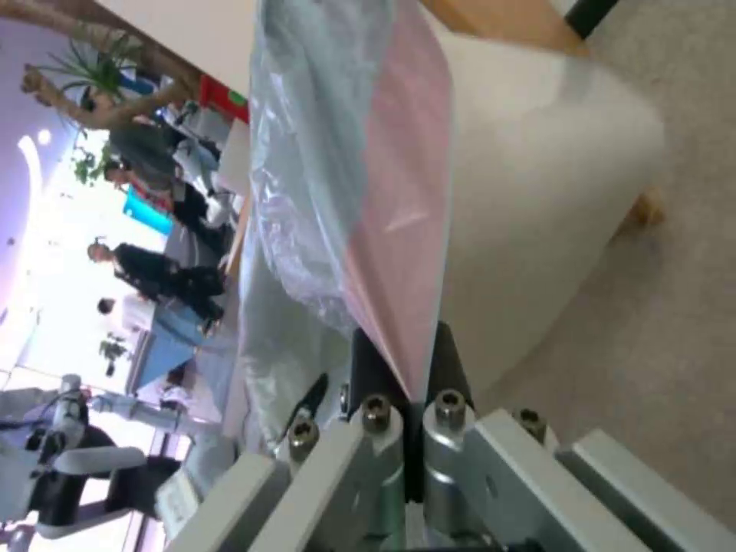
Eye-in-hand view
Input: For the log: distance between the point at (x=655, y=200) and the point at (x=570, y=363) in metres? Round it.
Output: About 0.19 metres.
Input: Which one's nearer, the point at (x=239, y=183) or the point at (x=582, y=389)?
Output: The point at (x=582, y=389).
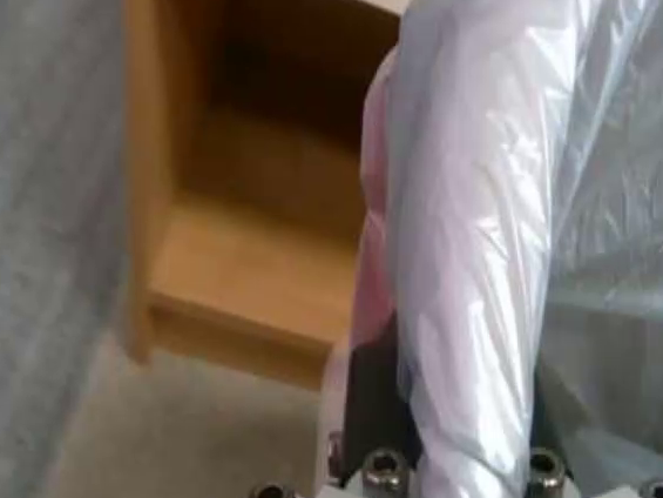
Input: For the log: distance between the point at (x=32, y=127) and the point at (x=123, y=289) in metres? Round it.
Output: About 0.18 metres.
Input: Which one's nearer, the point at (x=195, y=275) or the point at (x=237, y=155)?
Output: The point at (x=195, y=275).
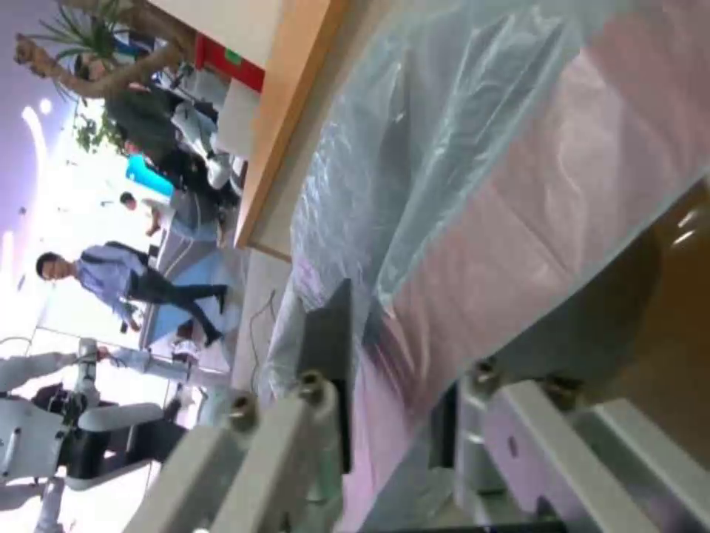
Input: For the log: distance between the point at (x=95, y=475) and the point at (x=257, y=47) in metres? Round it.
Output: About 1.82 metres.
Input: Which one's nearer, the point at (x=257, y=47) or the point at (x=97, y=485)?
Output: The point at (x=257, y=47).
